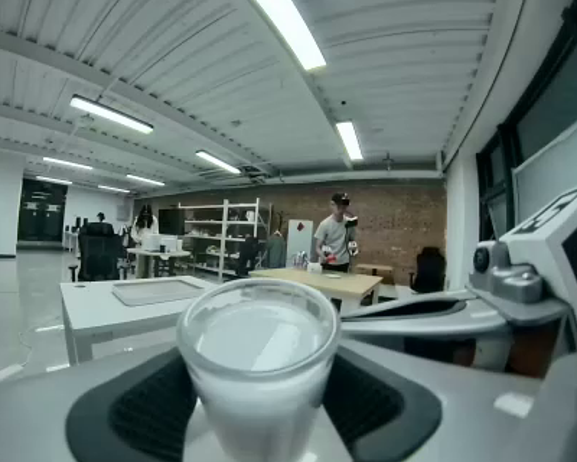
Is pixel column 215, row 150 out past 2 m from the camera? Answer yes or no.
yes
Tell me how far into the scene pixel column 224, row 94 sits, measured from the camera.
approx. 2.36 m
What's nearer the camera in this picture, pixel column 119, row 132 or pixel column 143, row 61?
pixel column 143, row 61
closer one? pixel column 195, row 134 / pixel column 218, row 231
pixel column 195, row 134
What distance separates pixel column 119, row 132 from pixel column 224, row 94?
approx. 2.35 m
